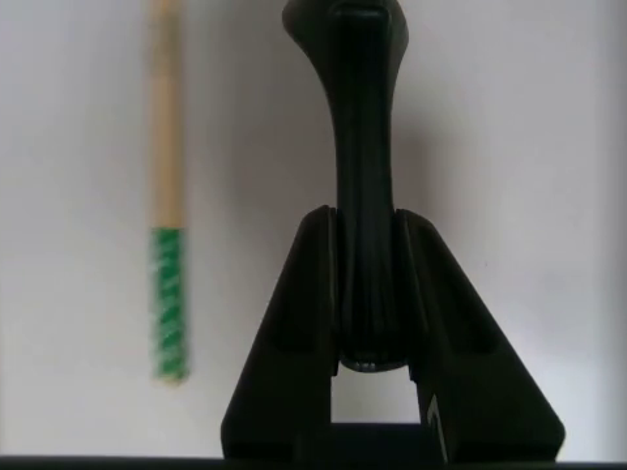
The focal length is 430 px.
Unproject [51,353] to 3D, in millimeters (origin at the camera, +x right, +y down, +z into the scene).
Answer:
(-137, 62, 231)

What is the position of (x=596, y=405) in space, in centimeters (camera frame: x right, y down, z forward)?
(14.2, 8.5, 20.7)

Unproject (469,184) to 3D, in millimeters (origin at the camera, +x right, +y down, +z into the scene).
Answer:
(77, -25, 207)

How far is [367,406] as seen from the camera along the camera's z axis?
18.0 cm

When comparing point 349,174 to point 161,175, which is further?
point 161,175

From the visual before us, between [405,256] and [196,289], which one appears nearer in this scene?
[405,256]

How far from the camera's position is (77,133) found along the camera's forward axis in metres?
0.219

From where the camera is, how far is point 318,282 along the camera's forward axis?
10.3 centimetres

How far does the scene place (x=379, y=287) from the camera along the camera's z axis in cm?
11.5

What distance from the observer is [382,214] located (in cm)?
12.2

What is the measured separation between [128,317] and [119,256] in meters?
0.033

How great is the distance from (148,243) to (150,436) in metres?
0.103

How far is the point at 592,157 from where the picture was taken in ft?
0.662

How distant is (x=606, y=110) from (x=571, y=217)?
53mm

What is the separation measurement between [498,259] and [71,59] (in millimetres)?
228

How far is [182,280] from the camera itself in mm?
220

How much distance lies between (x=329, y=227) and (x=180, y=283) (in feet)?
0.414

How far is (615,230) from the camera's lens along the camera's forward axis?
0.206 meters

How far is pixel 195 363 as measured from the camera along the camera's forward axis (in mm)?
225

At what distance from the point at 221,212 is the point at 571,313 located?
182 millimetres
